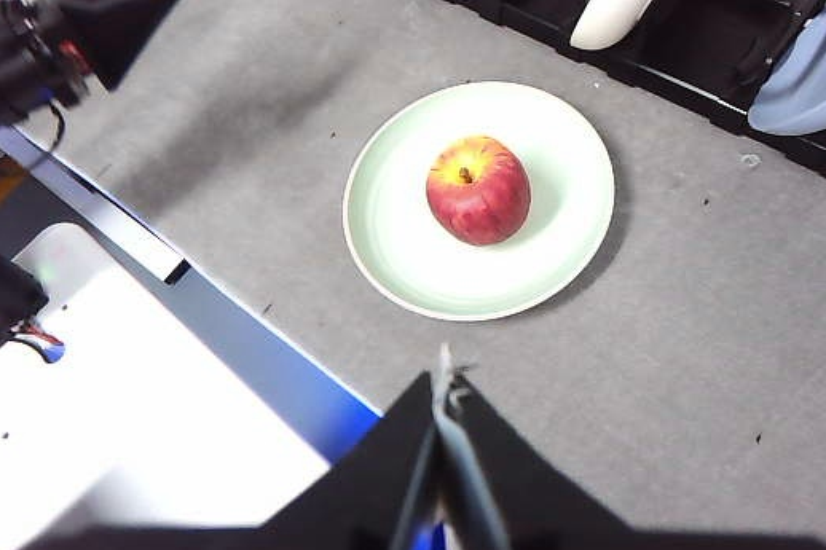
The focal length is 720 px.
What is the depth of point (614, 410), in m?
0.462
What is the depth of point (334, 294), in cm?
53.9
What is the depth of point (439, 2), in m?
0.646
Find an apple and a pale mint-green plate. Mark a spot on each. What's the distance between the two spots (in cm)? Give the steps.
Apple: at (479, 182), depth ≈ 47.5 cm
Pale mint-green plate: at (442, 278), depth ≈ 52.0 cm
Difference in the image plane ≈ 7.0 cm
Depth difference = 52.0 − 47.5 = 4.5 cm
Distance = √(difference in the image plane² + depth difference²) = √(7.0² + 4.5²) = 8.3 cm
